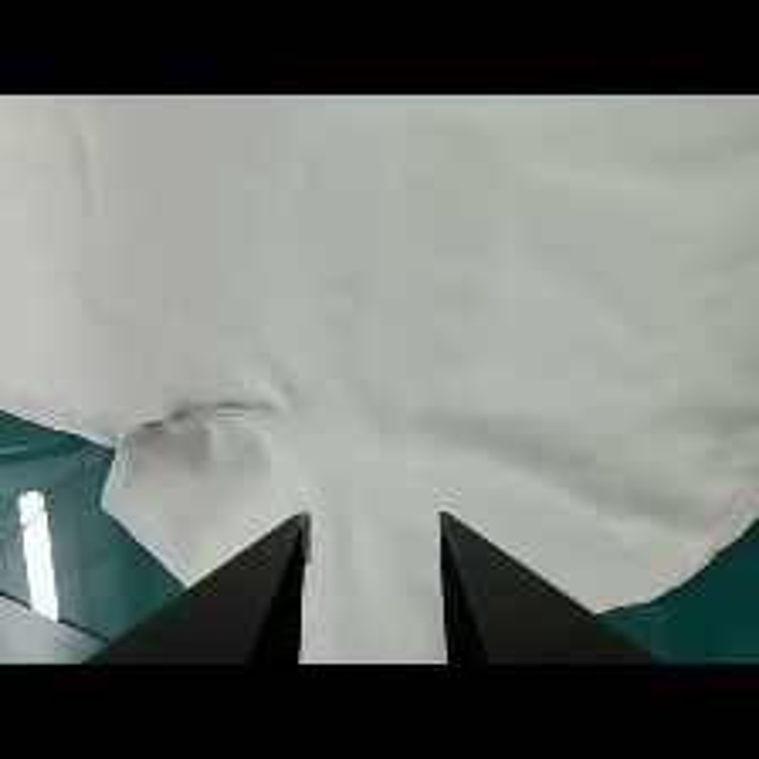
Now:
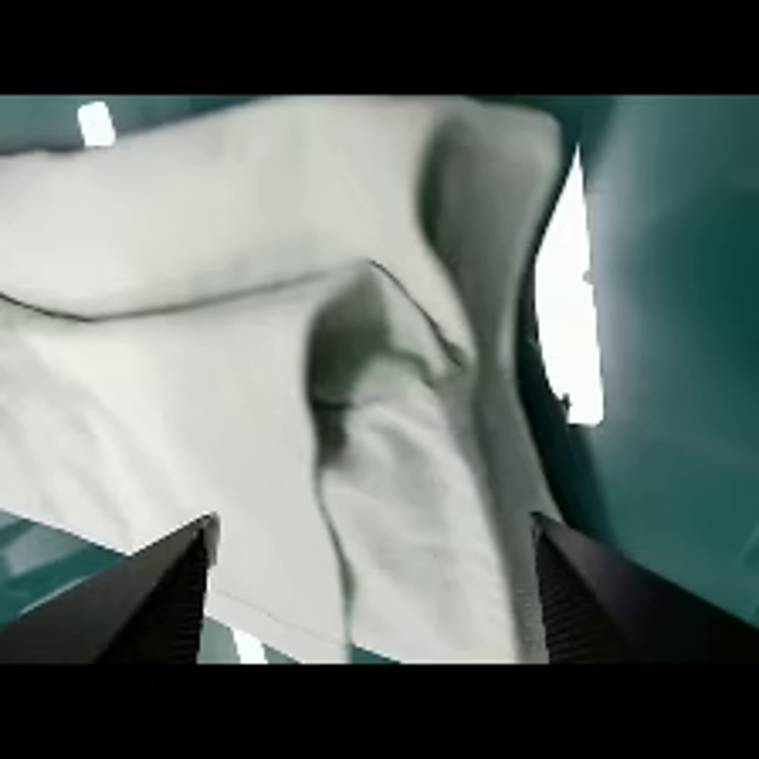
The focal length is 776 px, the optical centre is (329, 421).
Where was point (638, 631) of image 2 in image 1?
on the gripper
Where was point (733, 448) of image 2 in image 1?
out of view
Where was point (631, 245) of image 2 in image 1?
out of view
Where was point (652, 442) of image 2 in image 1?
out of view
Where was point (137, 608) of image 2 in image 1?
on the gripper
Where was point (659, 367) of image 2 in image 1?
out of view
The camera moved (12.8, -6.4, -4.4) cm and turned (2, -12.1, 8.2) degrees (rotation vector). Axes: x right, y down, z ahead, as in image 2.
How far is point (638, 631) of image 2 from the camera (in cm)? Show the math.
Same point in image 1: it moves with the camera, so can't triangulate
Depth by eye ~ 11.4 cm
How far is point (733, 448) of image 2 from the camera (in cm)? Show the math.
Same point in image 1: out of view, so can't triangulate
Depth by eye ~ 22.2 cm
